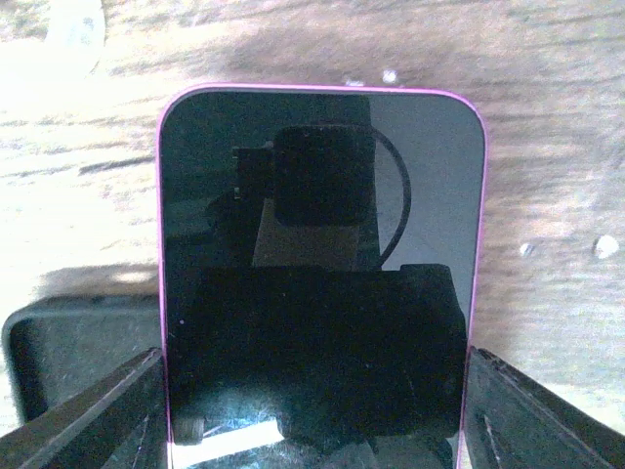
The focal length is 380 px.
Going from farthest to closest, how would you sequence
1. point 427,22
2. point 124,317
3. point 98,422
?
point 124,317
point 427,22
point 98,422

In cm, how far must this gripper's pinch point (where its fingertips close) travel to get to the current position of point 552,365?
6.1

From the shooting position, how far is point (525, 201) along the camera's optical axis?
0.09 metres

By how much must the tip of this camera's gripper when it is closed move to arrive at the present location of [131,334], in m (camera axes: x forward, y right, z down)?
(0.019, -0.056, -0.004)

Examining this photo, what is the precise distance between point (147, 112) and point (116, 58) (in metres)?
0.02

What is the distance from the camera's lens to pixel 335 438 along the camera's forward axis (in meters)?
0.09

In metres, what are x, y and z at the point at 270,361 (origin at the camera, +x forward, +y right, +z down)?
(0.085, -0.009, 0.028)

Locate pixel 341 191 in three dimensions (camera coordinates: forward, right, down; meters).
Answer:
(0.081, 0.007, -0.009)

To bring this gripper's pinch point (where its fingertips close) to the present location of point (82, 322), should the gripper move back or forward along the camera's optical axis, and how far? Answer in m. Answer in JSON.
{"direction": "forward", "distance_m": 0.021}

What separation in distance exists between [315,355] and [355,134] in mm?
49

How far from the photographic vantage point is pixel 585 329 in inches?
3.68

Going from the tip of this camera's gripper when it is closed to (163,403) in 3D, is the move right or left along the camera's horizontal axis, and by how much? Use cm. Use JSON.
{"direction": "left", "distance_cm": 3.7}

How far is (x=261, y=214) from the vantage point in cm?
8.3

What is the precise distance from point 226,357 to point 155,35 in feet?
0.27

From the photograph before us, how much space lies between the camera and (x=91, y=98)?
105 mm

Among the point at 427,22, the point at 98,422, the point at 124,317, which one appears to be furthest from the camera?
the point at 124,317

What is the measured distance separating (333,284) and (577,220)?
0.06 meters

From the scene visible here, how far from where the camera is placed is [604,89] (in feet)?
0.27

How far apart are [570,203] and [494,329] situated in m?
0.04

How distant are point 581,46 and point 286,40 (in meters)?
0.07

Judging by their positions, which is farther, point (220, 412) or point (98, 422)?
point (220, 412)

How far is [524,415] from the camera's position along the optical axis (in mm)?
68

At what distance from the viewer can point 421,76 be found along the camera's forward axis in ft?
0.29

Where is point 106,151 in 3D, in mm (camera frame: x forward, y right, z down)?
(108, -58, -24)

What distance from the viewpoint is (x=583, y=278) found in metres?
0.09

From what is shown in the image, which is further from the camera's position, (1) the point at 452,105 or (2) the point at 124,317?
(2) the point at 124,317

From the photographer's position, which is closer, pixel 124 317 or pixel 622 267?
pixel 622 267
